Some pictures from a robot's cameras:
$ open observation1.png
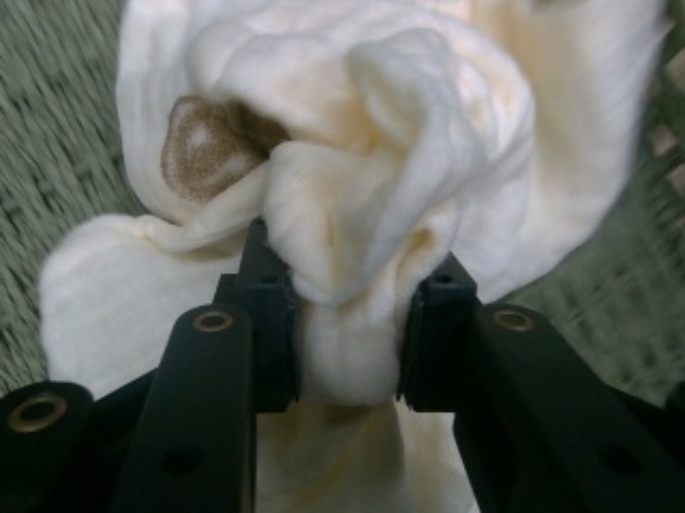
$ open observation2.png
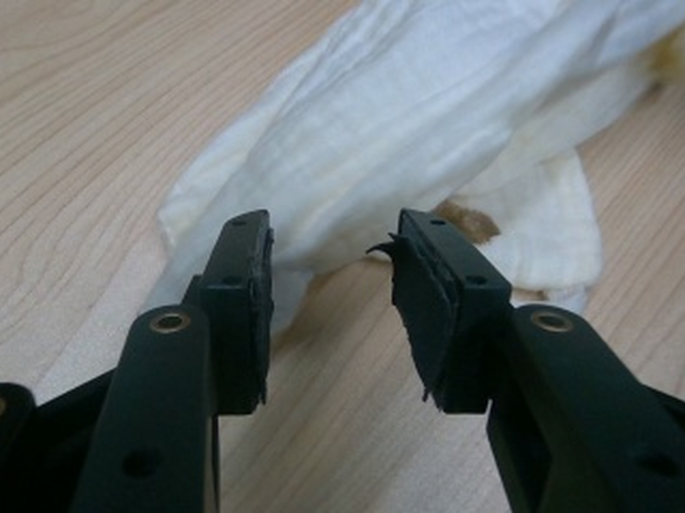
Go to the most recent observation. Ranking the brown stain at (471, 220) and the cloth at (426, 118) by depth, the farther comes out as the brown stain.
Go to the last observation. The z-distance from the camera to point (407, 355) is 131mm.
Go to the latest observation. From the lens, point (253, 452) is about 115mm away.
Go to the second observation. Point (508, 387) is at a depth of 72mm.
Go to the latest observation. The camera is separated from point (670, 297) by 150mm.
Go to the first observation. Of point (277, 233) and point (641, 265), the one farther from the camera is point (641, 265).
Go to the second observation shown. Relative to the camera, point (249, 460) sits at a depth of 114mm.
